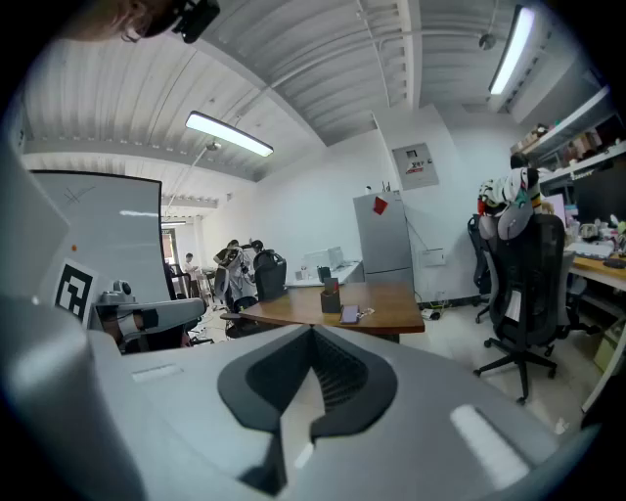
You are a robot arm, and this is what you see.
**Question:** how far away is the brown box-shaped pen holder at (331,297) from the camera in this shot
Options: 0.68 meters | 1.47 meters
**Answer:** 0.68 meters

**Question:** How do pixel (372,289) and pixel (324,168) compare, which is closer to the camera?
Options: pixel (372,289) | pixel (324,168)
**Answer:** pixel (372,289)

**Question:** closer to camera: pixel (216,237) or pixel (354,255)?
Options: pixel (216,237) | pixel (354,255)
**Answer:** pixel (354,255)

